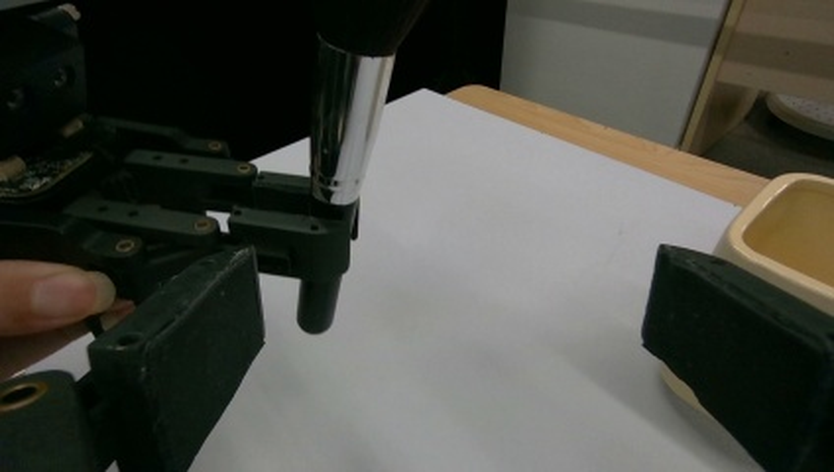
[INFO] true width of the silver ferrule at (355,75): 18 millimetres
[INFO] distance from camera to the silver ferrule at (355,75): 111 millimetres
